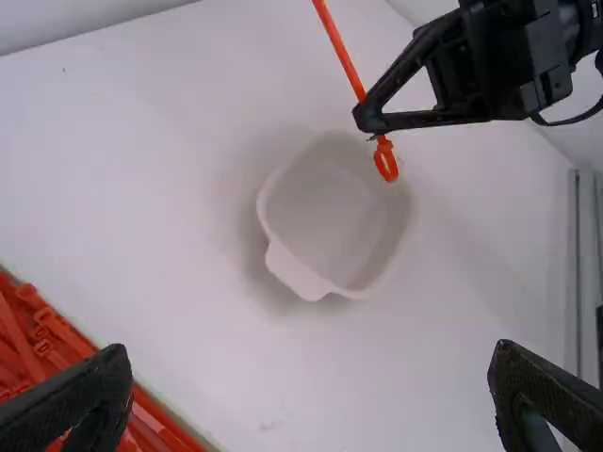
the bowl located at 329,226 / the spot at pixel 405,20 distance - 64 cm.
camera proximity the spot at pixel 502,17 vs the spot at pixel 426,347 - The spot at pixel 502,17.
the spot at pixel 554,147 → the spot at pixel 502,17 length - 76 cm.
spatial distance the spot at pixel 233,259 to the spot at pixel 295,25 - 43 cm.
